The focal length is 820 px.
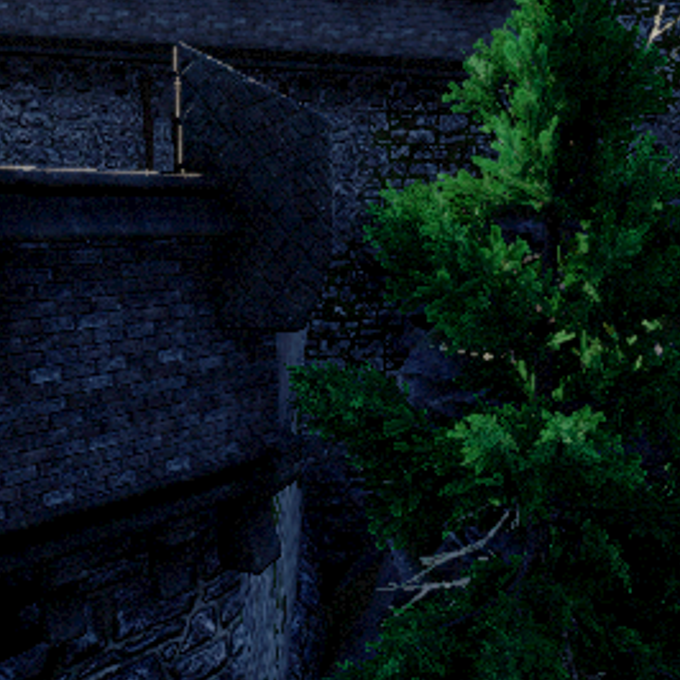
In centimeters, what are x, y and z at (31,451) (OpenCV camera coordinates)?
(-226, 88, 642)

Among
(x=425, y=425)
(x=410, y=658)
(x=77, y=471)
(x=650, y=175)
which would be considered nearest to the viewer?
(x=410, y=658)

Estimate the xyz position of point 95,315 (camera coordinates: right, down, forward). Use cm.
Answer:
(-183, -14, 667)

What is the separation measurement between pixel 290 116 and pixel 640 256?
3125 millimetres

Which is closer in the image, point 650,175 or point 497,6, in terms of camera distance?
point 650,175

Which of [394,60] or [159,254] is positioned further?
[394,60]

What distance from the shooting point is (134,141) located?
24714mm

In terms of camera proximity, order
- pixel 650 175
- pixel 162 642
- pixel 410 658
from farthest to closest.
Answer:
1. pixel 162 642
2. pixel 650 175
3. pixel 410 658

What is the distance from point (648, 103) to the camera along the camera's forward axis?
7045 mm

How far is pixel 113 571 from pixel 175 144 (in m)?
19.6

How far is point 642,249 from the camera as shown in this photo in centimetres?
659

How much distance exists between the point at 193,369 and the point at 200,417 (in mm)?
452

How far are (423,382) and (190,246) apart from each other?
9.70 metres

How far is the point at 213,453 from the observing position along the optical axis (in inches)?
300

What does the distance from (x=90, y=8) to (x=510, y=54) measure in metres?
19.7

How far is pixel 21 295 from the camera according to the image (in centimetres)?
625

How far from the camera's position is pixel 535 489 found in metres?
6.27

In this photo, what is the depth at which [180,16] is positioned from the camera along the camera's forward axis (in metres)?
23.7

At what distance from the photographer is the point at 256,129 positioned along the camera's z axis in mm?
7184

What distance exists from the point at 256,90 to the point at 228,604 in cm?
515

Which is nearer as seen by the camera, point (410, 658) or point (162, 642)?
point (410, 658)

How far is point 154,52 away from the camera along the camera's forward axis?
23956mm

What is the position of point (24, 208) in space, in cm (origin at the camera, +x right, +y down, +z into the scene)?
(-211, -85, 611)
